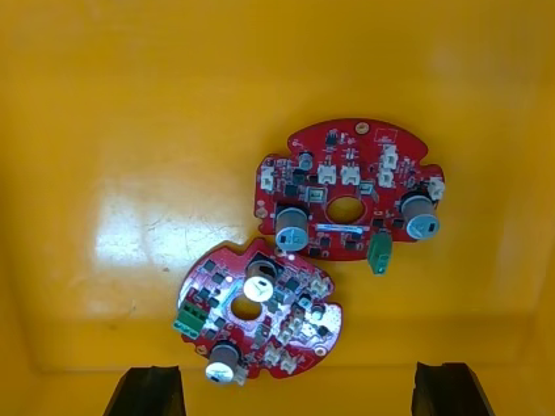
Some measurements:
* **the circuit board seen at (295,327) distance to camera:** 11.2 inches
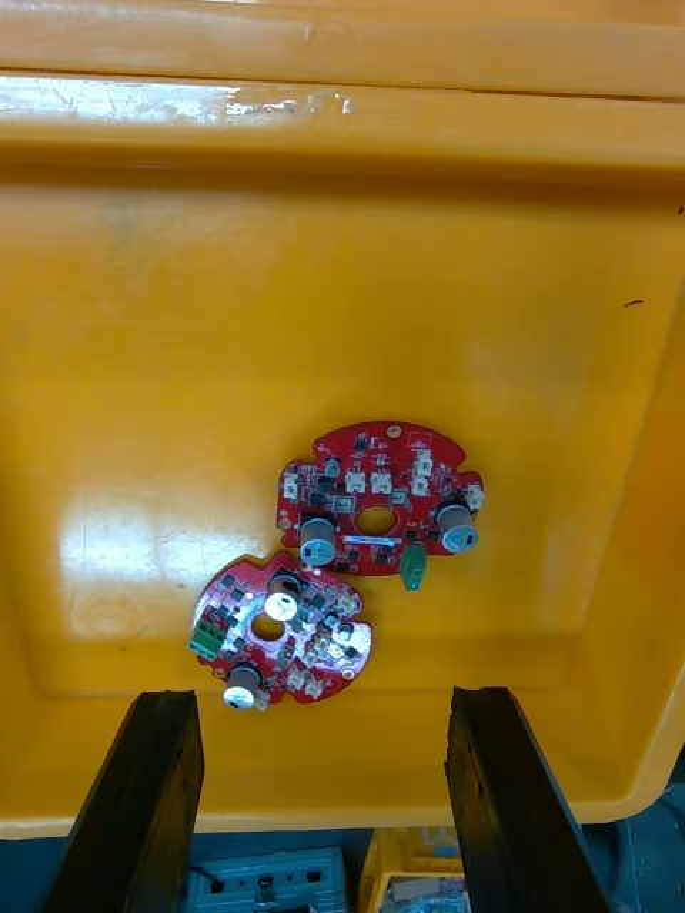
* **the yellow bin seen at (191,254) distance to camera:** 8.3 inches
